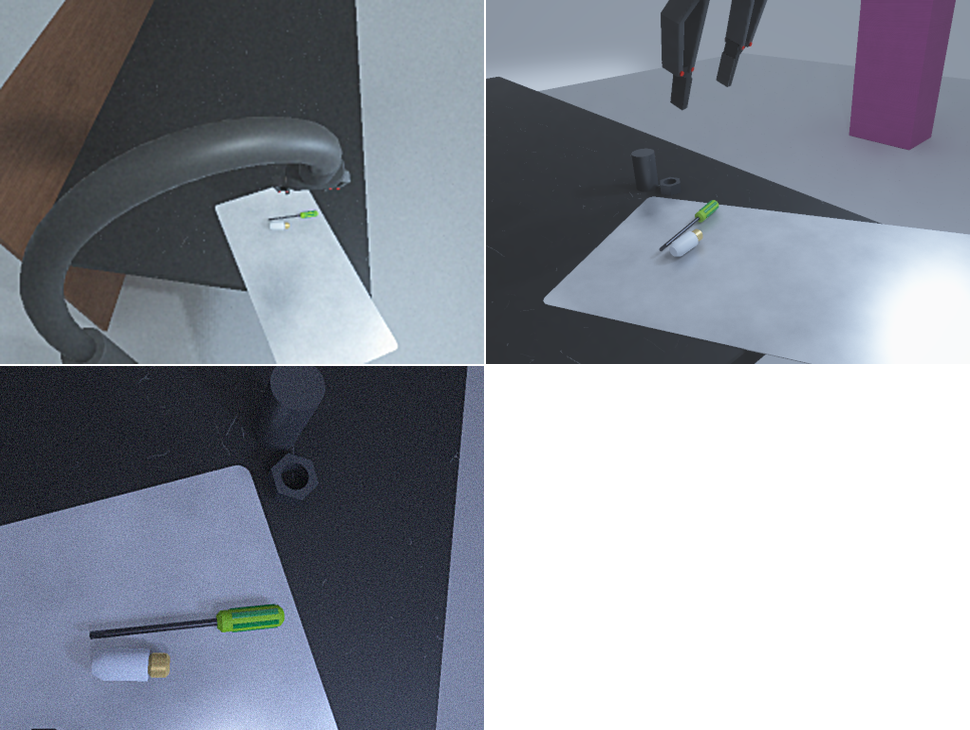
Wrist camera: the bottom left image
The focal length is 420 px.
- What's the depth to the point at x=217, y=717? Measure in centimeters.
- 28.6 cm
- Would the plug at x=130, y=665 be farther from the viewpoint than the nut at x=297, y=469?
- no
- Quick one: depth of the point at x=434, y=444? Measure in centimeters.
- 35.9 cm
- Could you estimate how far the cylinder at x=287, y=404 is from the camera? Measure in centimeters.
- 27.3 cm
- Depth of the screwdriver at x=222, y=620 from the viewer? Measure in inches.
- 11.2 in
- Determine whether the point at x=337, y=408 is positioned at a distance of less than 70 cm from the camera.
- yes
